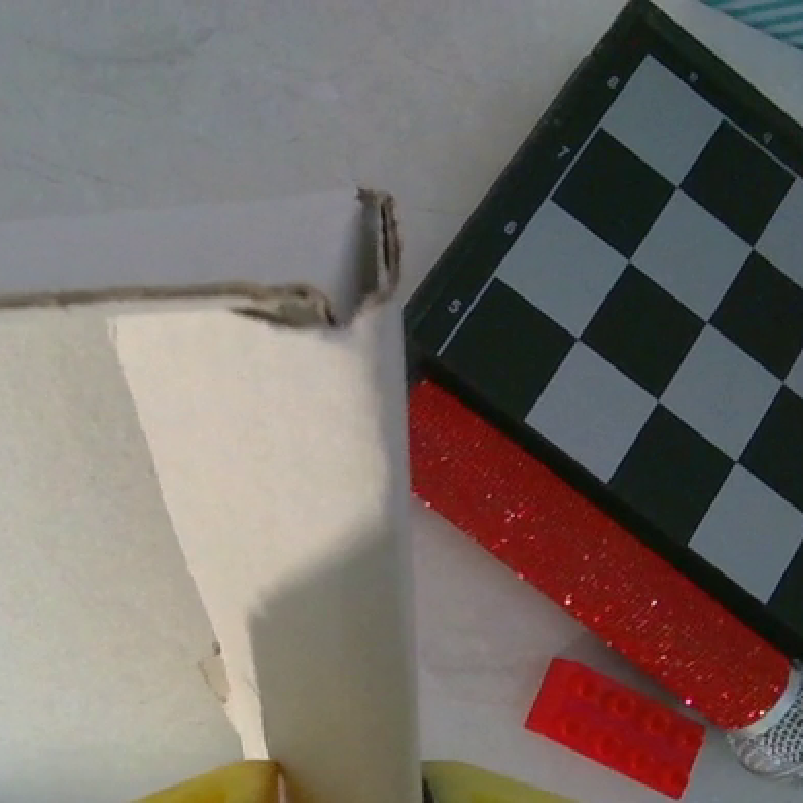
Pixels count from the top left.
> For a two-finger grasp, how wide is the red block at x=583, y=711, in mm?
32mm
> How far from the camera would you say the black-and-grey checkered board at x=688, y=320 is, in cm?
31.7cm
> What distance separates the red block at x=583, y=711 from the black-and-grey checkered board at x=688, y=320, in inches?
6.2in
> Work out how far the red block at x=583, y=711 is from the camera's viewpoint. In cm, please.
31.4cm
